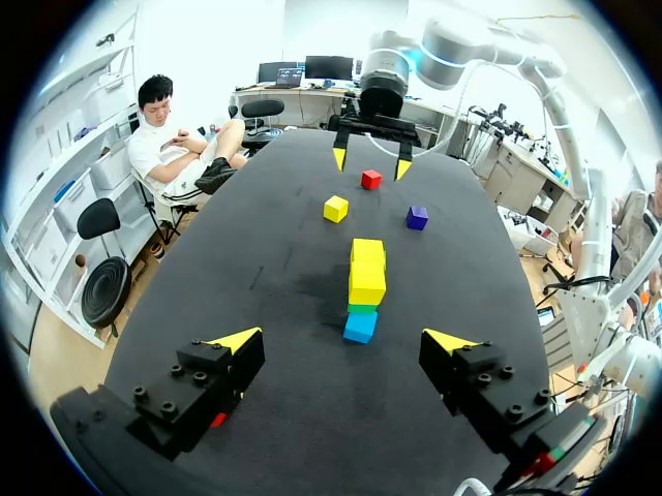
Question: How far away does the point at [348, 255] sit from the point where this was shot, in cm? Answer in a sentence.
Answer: In this image, the depth of the point at [348, 255] is roughly 32.9 cm.

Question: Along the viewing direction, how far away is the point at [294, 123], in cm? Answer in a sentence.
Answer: The camera is separated from the point at [294, 123] by 265.2 cm.

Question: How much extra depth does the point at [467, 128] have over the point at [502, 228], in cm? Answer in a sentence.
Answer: The depth gap between the point at [502, 228] and the farther point at [467, 128] is 163.9 cm.

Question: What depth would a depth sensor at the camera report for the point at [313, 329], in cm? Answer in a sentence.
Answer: From the lens, the point at [313, 329] is about 24.9 cm away.

